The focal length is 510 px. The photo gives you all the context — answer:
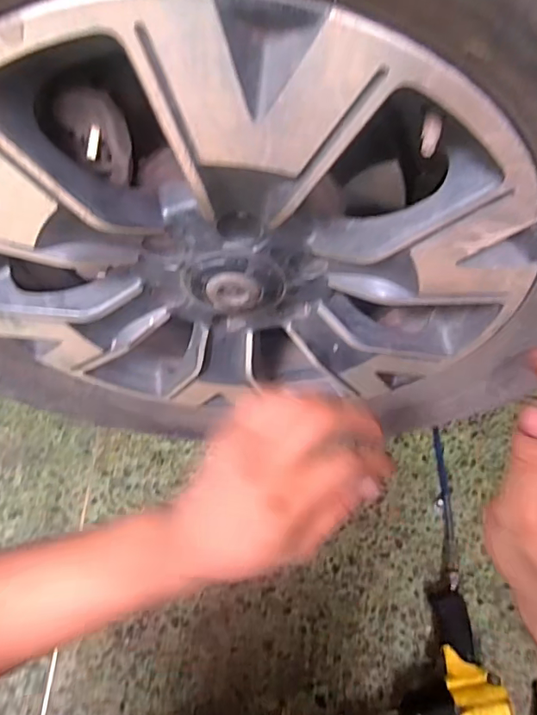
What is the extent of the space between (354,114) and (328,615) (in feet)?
2.339

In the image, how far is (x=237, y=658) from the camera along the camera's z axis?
0.716 m

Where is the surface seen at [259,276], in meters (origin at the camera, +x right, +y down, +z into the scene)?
(-0.007, -0.068, 0.430)

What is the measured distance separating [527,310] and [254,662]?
60.3cm

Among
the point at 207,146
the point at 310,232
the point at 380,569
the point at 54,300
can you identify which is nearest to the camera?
the point at 207,146

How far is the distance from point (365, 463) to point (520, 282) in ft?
0.698

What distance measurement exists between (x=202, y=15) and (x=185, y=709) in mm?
772

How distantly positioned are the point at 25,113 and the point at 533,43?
0.268 metres

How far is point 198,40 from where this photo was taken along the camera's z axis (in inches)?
9.64

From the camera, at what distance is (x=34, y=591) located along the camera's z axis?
306 millimetres

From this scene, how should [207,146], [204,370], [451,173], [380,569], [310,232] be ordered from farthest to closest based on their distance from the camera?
[380,569] → [204,370] → [310,232] → [451,173] → [207,146]

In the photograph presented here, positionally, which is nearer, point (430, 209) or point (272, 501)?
point (272, 501)

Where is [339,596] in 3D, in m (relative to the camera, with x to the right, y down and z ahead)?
(0.109, 0.367, 0.772)

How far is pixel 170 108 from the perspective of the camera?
27.6 centimetres

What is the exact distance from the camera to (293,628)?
74.2cm

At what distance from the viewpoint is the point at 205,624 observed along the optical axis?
2.402ft

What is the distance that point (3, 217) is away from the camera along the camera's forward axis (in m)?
0.354

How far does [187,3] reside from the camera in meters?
0.232

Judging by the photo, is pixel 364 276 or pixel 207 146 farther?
pixel 364 276

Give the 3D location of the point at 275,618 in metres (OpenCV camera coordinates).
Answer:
(0.011, 0.388, 0.748)

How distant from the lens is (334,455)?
30.3 centimetres

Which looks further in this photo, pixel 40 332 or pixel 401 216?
pixel 40 332

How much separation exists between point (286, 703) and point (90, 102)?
2.464ft
